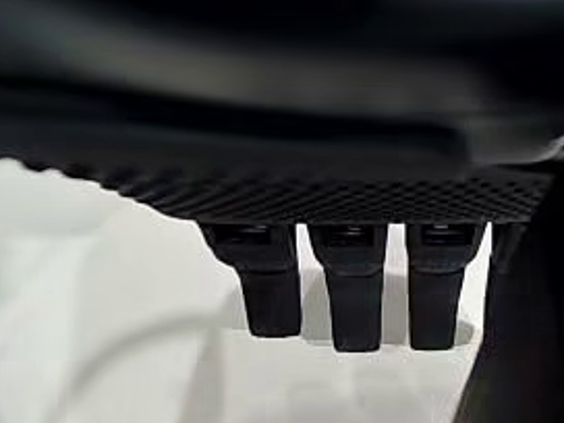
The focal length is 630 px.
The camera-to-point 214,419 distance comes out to 0.217 metres.
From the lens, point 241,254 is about 0.131 metres away.
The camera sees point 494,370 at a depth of 0.072 metres.
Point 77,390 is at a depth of 0.229 metres.
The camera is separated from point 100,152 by 0.073 metres.
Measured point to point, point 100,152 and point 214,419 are 0.164 metres apart.
